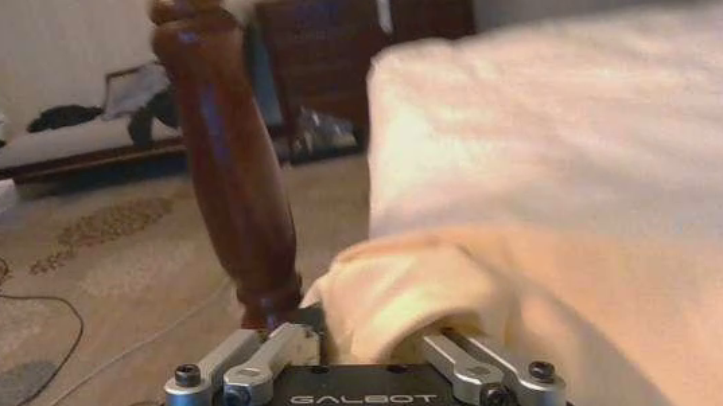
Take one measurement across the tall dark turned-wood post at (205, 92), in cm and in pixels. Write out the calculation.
True size ≈ 7.7 cm
Edge pixels: (177, 101), (248, 80)
Apparent size = sqrt((248 - 177)^2 + (101 - 80)^2) = 74 px
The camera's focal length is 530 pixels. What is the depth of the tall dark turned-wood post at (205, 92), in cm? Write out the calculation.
Depth = focal length * true size / apparent size = 530 * 7.7 / 74 = 55.1 cm
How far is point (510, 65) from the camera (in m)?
1.090
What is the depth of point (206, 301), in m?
1.713
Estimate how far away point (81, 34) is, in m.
3.517
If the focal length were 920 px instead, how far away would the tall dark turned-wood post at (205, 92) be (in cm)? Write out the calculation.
Depth = focal length * true size / apparent size = 920 * 7.7 / 74 = 95.7 cm
